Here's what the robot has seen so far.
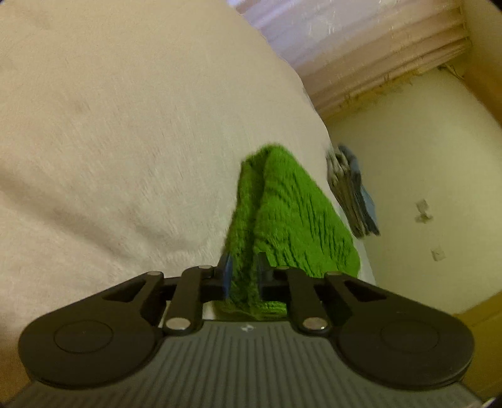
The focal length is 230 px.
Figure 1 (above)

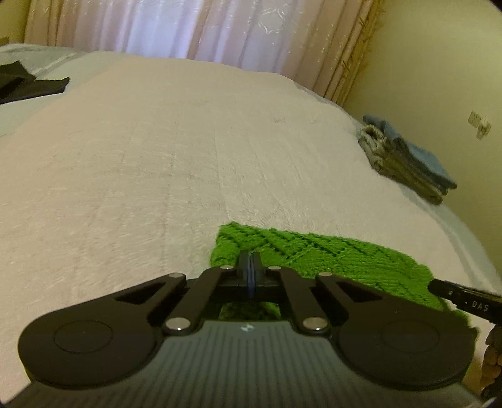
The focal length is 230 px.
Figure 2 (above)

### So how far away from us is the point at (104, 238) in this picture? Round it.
18 centimeters

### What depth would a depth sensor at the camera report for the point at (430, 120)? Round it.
112 centimeters

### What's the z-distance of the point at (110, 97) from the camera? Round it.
42 centimeters

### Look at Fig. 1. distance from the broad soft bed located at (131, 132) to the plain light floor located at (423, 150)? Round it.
194 centimeters

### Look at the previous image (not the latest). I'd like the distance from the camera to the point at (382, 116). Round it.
167 centimeters

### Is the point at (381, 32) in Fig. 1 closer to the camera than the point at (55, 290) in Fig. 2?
nope

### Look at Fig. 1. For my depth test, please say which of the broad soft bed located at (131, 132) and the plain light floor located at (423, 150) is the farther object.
the plain light floor

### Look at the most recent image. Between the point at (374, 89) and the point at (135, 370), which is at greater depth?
the point at (374, 89)

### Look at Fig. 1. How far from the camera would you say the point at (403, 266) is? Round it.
134 centimeters

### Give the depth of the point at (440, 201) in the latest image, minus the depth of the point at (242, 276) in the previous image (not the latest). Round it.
35 centimeters

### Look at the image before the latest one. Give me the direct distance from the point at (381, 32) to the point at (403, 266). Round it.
169 centimeters

